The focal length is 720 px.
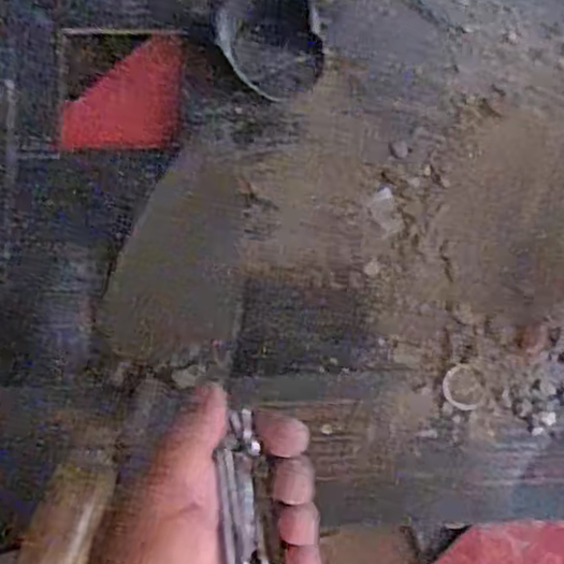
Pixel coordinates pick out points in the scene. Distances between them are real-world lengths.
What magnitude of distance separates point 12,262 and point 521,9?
14.35 inches

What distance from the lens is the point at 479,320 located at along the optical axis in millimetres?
396

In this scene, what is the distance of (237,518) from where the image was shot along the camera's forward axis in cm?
32.0

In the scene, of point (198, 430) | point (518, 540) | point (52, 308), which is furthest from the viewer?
point (52, 308)

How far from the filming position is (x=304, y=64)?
17.62 inches

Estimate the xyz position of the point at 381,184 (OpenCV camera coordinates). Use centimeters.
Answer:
(6.0, -5.9, 43.1)

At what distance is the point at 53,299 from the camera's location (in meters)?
0.445

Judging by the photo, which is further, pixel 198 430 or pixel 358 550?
pixel 358 550

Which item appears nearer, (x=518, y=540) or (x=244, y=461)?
(x=244, y=461)

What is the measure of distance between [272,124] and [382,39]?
0.093m

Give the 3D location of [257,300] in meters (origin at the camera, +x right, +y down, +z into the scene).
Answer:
(-0.014, 0.011, 0.419)

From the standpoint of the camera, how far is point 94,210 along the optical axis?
0.454 metres

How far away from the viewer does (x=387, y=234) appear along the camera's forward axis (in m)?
0.421

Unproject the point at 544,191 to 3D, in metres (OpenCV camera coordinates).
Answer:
(0.159, -0.055, 0.427)

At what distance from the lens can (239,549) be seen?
32.0 centimetres

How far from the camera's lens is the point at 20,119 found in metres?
0.465

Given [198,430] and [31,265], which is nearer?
[198,430]

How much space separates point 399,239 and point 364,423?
108 mm

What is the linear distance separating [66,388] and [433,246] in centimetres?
22.9

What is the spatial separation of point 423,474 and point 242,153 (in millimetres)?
219

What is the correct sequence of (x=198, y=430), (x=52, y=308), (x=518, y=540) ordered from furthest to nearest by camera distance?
(x=52, y=308)
(x=518, y=540)
(x=198, y=430)

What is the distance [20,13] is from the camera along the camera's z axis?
46.6cm

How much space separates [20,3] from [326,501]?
0.361 m
